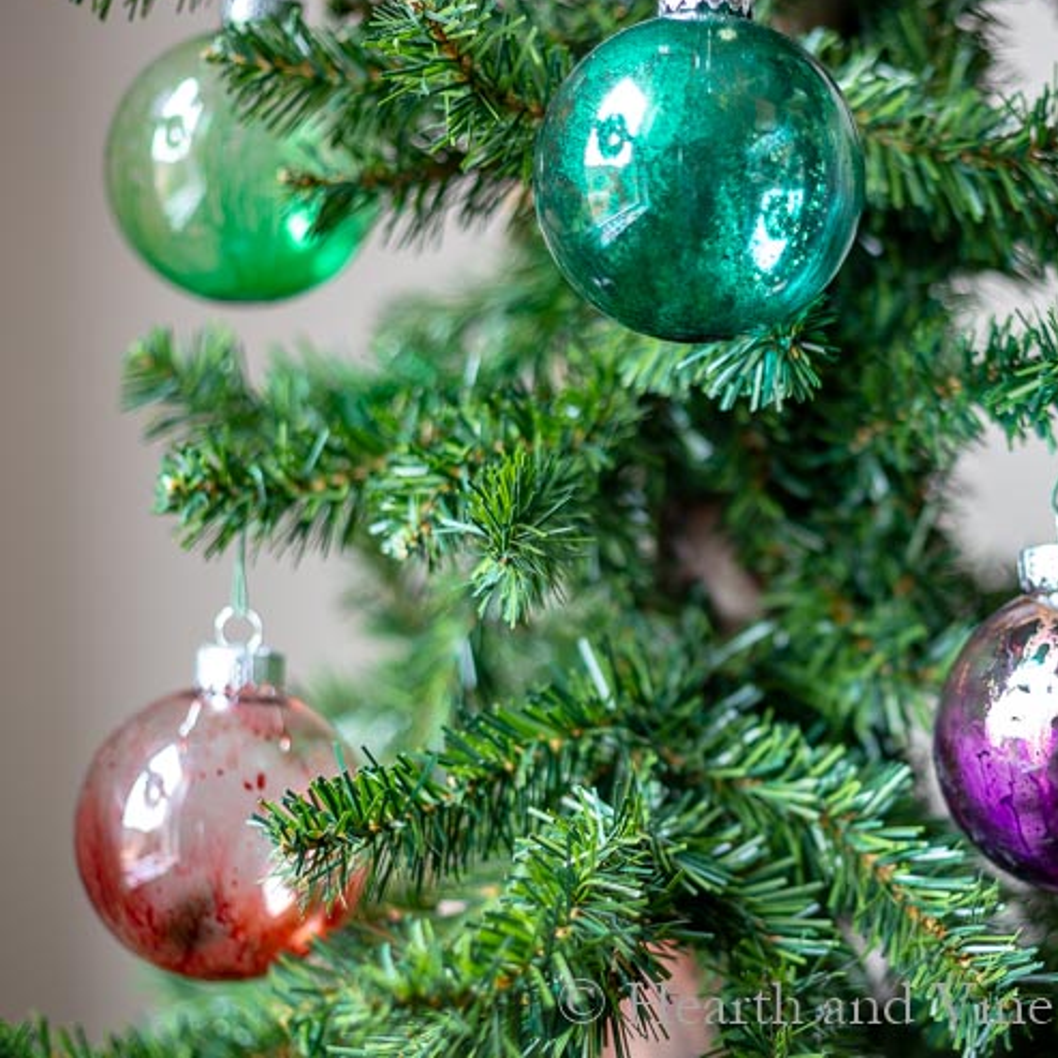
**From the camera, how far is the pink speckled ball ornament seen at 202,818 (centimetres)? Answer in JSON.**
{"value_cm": 55.3}

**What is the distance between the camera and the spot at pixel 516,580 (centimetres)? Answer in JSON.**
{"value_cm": 51.5}

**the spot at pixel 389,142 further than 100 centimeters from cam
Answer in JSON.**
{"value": false}

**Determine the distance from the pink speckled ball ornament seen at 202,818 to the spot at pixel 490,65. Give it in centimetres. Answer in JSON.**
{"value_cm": 18.1}

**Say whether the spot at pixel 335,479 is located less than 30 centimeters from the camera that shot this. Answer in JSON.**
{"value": false}

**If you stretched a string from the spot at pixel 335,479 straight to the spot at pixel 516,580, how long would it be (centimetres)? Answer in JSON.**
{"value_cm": 9.1}

